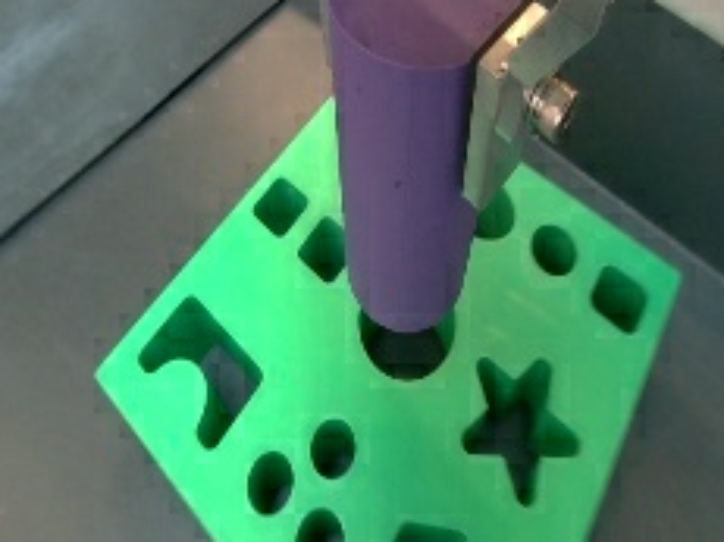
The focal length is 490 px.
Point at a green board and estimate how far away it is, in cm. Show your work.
Position in the image: (493, 484)
Opposite edges: (157, 301), (613, 468)
Size in pixels = sqrt((613 - 157)^2 + (468 - 301)^2) = 486 px
Actual size ≈ 24.0 cm
Depth = focal length * actual size / size in pixels = 490 * 24.0 / 486 = 24.2 cm
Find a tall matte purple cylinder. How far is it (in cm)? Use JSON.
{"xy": [412, 1], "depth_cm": 12.0}
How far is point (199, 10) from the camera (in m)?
0.427
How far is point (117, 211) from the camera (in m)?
0.359
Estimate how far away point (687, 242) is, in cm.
32.7
